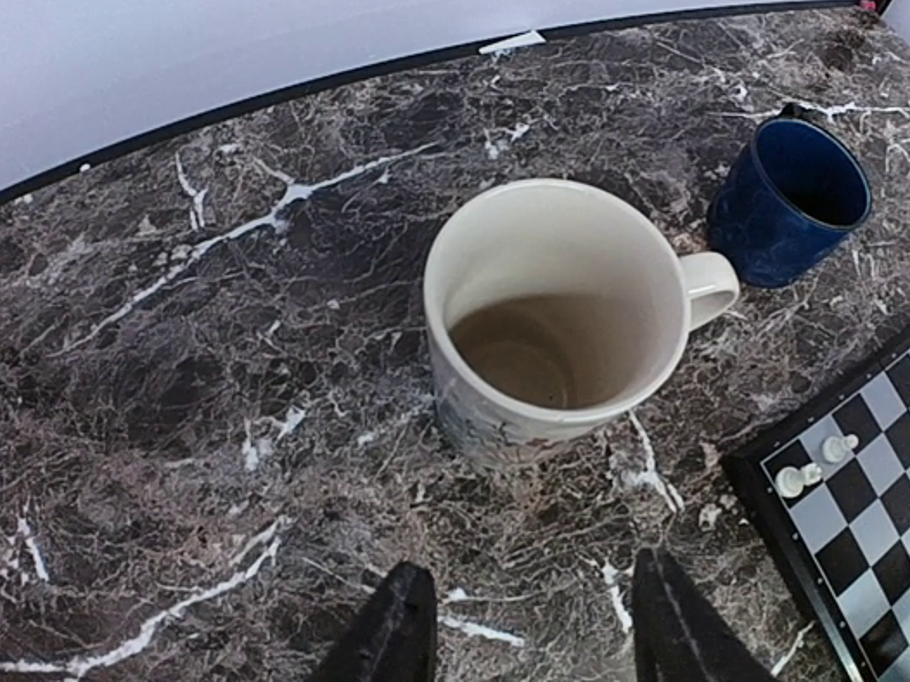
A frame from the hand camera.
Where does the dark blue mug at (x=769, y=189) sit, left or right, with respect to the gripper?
Right.

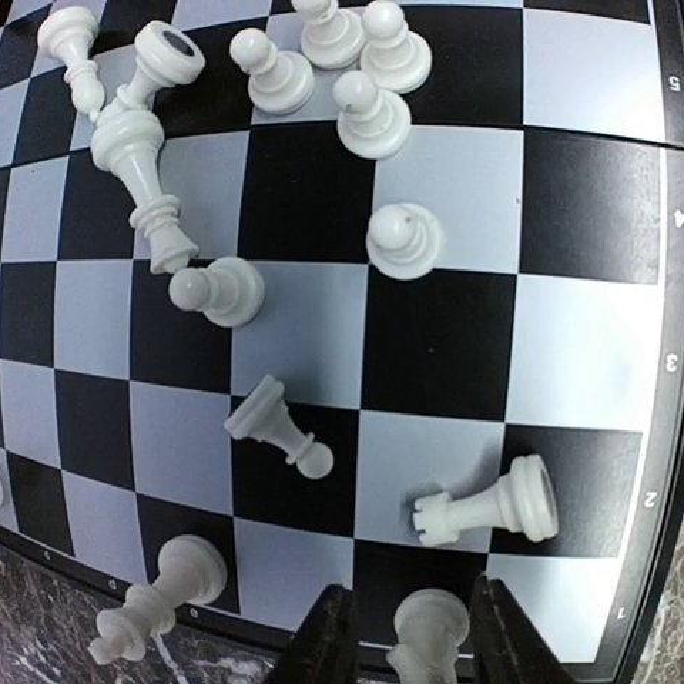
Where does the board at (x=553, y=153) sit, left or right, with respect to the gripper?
Right.

